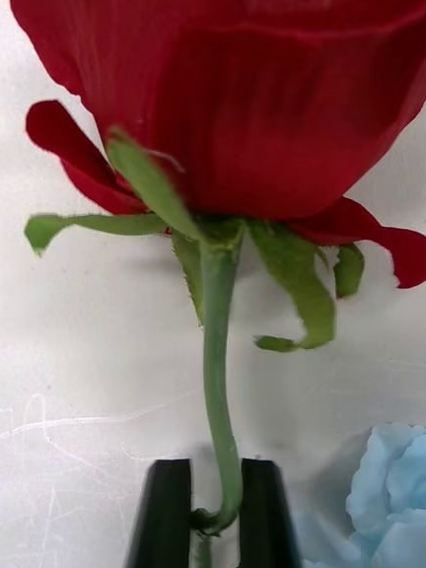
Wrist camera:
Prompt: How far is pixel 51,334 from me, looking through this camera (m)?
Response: about 0.117 metres

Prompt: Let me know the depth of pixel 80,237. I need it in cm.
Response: about 11.3 centimetres

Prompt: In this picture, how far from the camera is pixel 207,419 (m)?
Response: about 0.118 metres

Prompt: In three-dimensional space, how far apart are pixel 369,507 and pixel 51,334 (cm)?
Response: about 11.1 centimetres

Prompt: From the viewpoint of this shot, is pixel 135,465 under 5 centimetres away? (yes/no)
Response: no

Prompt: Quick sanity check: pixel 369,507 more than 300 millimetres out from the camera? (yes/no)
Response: no

